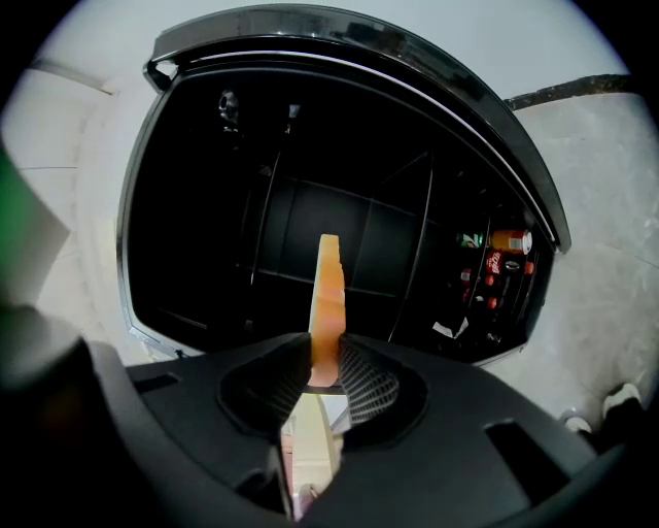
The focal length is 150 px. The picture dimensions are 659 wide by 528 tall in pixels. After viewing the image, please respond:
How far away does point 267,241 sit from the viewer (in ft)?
1.372

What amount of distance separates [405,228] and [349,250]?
0.190m

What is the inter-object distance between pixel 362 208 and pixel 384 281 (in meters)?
0.231

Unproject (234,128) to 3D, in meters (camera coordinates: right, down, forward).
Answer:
(-0.123, -0.171, 0.148)

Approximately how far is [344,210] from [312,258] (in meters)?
0.161

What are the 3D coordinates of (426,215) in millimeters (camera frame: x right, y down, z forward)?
(124, -55, 172)

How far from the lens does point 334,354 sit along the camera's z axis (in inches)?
4.00

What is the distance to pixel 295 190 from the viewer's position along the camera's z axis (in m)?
0.402

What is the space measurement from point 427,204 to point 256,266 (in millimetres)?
250

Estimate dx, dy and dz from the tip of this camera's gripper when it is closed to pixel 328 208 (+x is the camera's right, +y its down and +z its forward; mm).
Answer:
(9, -193, 312)

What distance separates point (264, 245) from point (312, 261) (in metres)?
0.144

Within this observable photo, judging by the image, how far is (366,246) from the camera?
44.6 centimetres

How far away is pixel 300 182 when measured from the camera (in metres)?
0.398

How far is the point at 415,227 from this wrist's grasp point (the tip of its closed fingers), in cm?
47.4

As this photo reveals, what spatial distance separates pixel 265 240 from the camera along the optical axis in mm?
417

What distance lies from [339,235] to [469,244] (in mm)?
416

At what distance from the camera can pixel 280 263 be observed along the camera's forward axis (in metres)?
0.428

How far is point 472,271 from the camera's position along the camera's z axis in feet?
1.206

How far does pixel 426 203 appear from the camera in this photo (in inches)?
6.75

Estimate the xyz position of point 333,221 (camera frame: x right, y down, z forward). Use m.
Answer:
(0.013, -0.106, 0.426)
